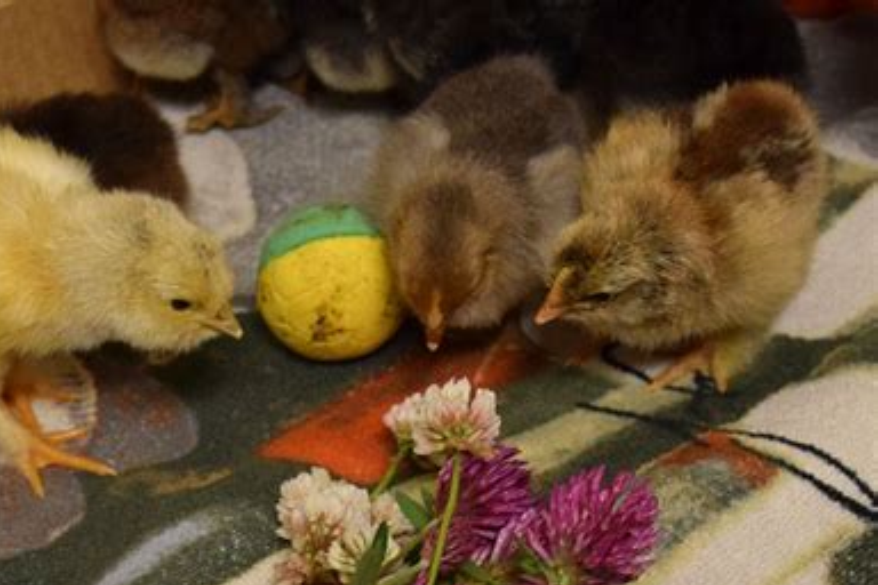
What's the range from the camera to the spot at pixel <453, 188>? About 46.5 centimeters.
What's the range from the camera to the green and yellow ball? About 48.6 centimeters.
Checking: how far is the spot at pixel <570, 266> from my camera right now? About 44.6 centimeters.
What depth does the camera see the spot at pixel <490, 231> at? About 46.8 centimeters.
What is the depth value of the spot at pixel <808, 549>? About 43.2 centimeters.
